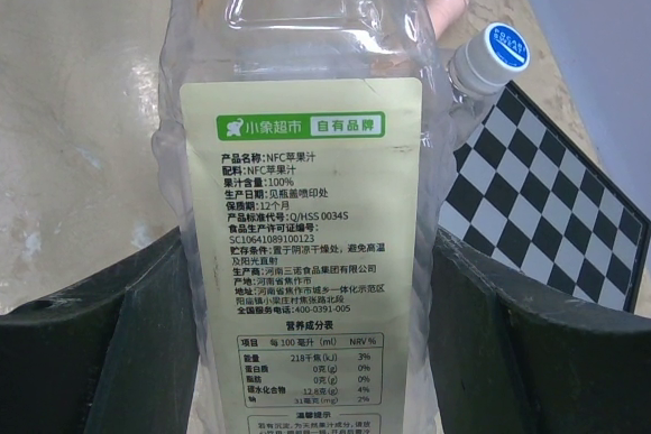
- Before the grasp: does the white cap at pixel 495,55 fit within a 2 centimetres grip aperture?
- no
